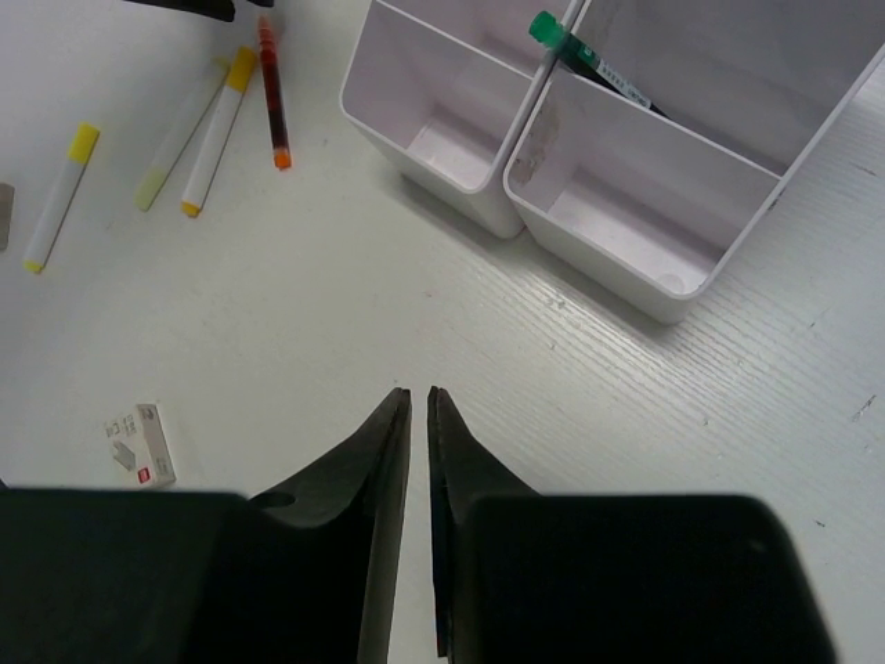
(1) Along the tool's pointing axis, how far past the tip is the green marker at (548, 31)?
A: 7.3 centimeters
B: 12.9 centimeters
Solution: B: 12.9 centimeters
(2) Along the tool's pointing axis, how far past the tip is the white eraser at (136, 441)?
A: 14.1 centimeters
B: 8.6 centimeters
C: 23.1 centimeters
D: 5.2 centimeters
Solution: B: 8.6 centimeters
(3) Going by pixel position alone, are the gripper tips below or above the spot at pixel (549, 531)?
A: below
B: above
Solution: B: above
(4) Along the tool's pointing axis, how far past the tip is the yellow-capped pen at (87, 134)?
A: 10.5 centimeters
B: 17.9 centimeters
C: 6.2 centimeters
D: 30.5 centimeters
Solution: D: 30.5 centimeters
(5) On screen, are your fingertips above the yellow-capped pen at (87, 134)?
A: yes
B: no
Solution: B: no
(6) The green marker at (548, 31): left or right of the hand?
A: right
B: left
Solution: A: right
